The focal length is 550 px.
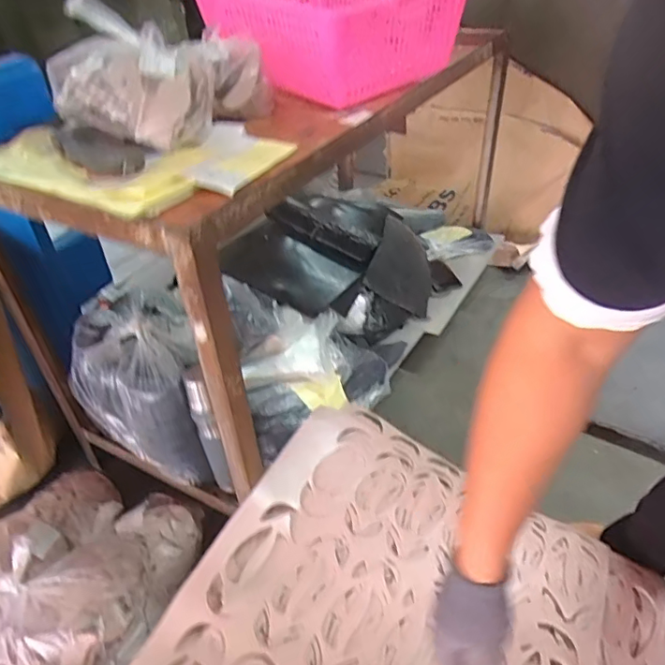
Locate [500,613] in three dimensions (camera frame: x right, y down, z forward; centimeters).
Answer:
(13.2, 22.2, 42.4)

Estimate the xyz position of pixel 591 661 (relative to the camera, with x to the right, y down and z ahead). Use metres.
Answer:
(0.342, 0.436, 0.711)

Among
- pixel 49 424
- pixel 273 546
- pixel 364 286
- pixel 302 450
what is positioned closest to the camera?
pixel 273 546

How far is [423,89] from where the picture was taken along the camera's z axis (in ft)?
3.502

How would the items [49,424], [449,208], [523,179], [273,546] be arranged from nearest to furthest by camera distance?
[273,546] < [49,424] < [523,179] < [449,208]

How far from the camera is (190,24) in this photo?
6.183 ft

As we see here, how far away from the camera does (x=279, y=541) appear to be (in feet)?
2.847

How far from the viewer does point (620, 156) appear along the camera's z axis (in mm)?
282

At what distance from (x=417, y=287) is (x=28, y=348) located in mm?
897

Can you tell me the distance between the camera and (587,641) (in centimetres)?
73.4

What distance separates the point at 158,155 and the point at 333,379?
0.532 metres

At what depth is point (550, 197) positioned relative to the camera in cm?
175.6

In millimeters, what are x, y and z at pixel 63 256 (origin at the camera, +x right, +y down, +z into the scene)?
(-553, -156, 1125)

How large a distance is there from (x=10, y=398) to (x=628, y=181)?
3.663ft

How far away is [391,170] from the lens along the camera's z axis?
2.233m

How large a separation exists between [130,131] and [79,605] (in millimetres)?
700

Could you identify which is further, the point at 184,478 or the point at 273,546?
the point at 184,478

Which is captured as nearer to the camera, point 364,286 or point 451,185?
point 364,286

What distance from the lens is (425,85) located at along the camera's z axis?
1.074m

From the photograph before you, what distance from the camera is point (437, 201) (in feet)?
6.646

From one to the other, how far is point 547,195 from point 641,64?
5.340ft

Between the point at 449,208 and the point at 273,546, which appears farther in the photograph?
the point at 449,208

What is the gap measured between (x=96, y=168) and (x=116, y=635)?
0.665 metres
